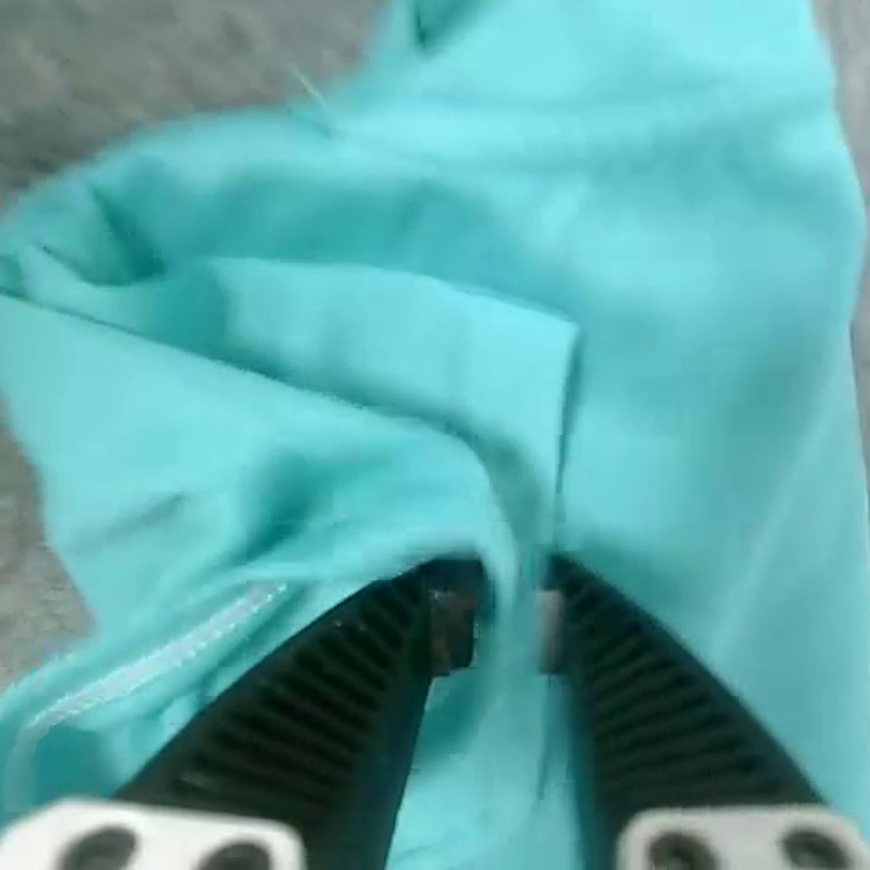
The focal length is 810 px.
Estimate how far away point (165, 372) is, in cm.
12.0
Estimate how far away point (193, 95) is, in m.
0.122
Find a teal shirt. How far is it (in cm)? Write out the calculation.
Pixel: (653, 272)
Endpoints: (20, 444), (857, 427)
Apparent span = √((857 - 20)² + (444 - 427)²) = 837 px
True span ≈ 13.6 cm
Depth = focal length × true span / apparent span = 810 × 13.6 / 837 = 13.2 cm
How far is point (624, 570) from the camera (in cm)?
14.6
